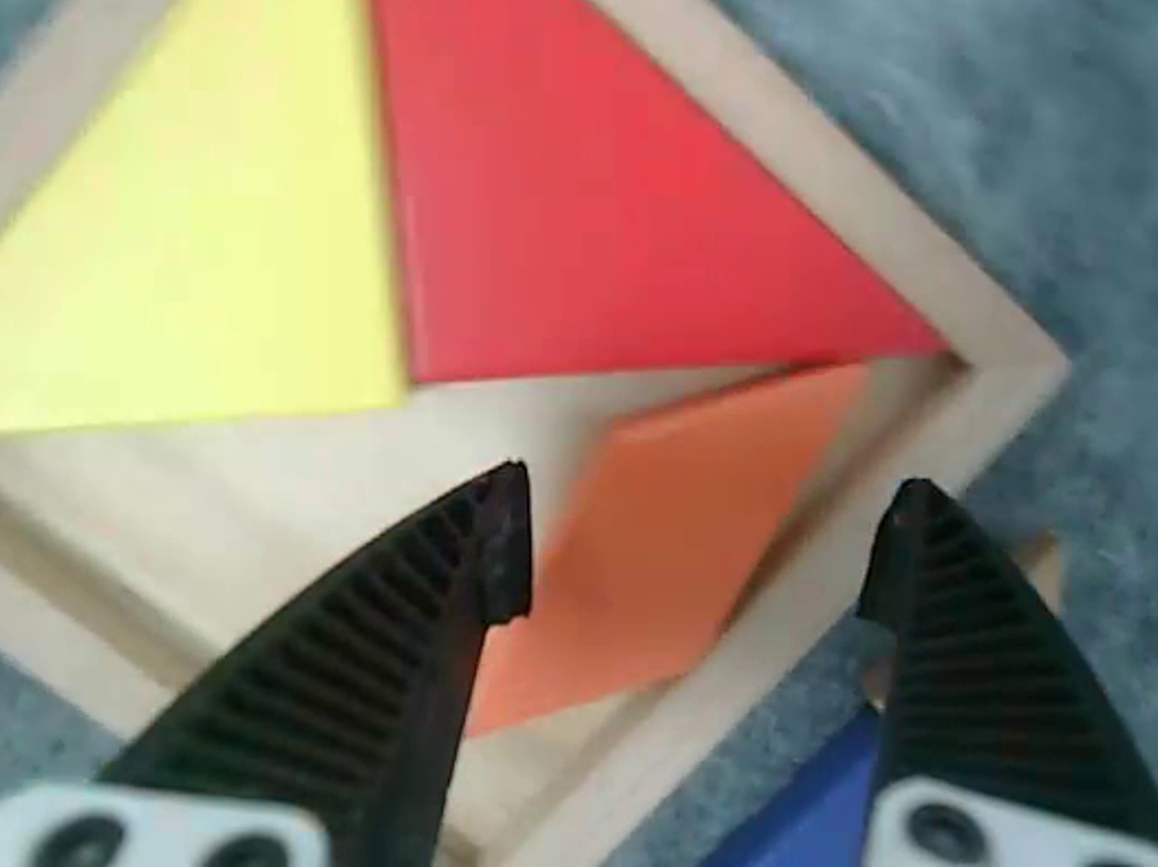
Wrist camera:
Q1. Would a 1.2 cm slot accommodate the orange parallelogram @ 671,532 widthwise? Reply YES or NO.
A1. NO

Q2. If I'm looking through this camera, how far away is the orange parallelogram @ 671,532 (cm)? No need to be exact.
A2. I'd say 13 cm.

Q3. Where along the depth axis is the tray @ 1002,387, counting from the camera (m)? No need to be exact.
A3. 0.13 m, roughly.

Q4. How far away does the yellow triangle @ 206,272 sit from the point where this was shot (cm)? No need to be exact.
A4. The camera is 12 cm from the yellow triangle @ 206,272.

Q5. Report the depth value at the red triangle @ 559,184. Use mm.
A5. About 122 mm from the camera.

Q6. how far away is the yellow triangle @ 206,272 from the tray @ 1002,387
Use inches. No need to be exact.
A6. About 4 in, straight-line.

